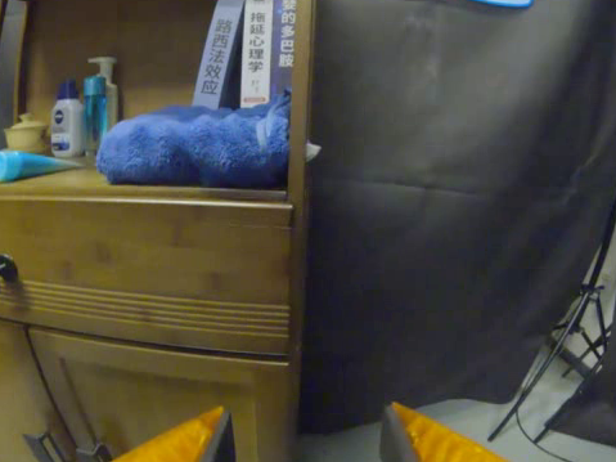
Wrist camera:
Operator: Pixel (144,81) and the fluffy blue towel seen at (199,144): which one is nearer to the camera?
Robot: the fluffy blue towel seen at (199,144)
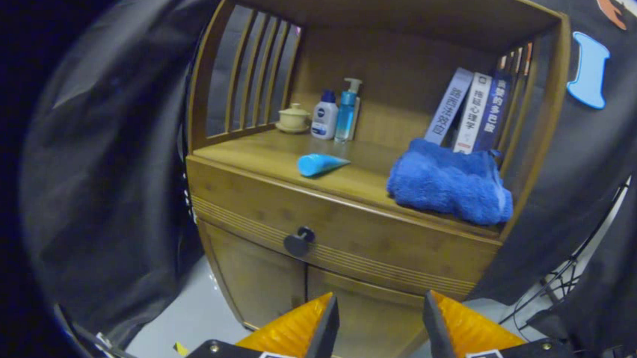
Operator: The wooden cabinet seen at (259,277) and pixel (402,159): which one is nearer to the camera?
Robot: pixel (402,159)
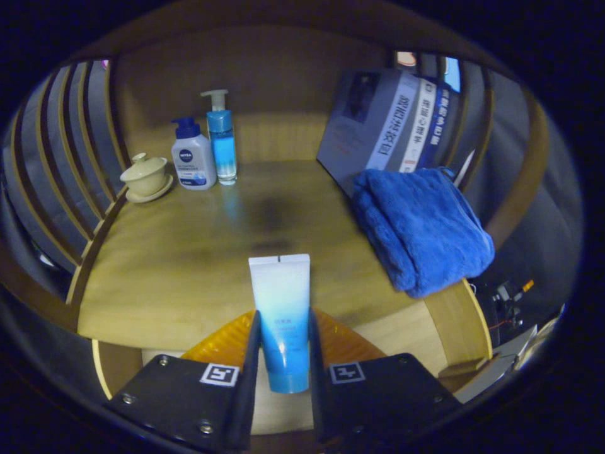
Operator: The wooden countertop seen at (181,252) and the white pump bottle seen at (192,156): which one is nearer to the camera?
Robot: the wooden countertop
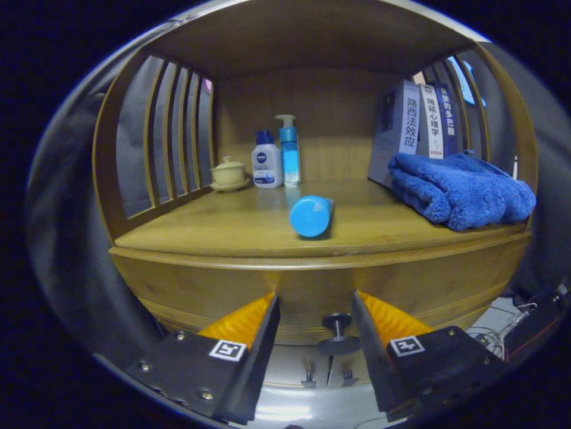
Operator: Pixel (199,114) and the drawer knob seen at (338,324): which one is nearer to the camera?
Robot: the drawer knob seen at (338,324)
